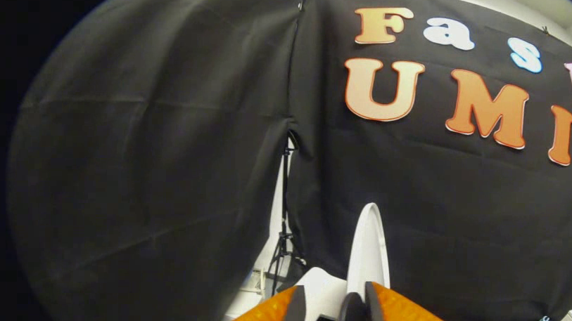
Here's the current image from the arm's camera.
Input: The thin tripod stand at pixel (283,242) is how far from the camera?
Output: ~1465 millimetres
Input: Pixel (326,66) is how far from the camera?
Output: ~1172 millimetres
Input: Pixel (407,159) is how far from the camera?
Output: ~958 millimetres
Input: Pixel (170,291) is how far from the camera?
Output: ~665 millimetres
Input: Pixel (425,152) is how far from the camera?
Output: ~907 millimetres
Input: Pixel (486,239) is how far from the camera?
Output: ~712 millimetres
Input: Estimate depth: pixel (418,31).
Output: ~858 millimetres
